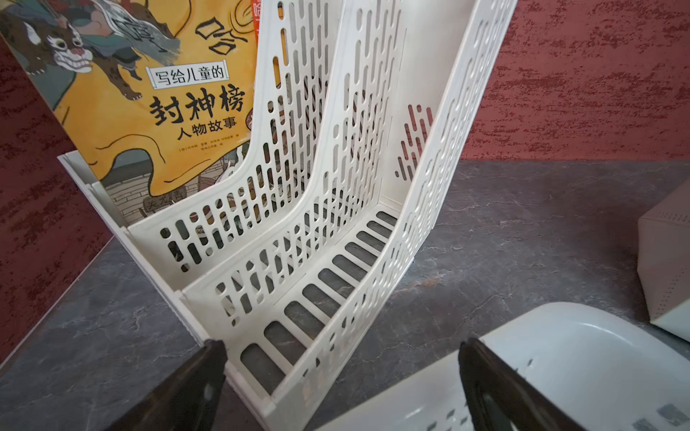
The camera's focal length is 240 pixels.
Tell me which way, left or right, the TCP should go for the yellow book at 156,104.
Left, judging by the image.

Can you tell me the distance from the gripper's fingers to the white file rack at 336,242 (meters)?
Estimated at 0.189 meters.

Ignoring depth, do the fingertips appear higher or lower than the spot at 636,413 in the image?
The fingertips are higher in the image.

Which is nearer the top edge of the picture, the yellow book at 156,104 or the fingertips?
The yellow book at 156,104 is nearer the top of the picture than the fingertips.

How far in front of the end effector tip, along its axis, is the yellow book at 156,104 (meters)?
0.138 meters from the fingertips.

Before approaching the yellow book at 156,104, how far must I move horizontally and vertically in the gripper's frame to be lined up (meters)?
It's 0.142 meters left and 0.075 meters up.

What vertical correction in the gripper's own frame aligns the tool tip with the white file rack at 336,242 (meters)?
Go 0.068 meters down.

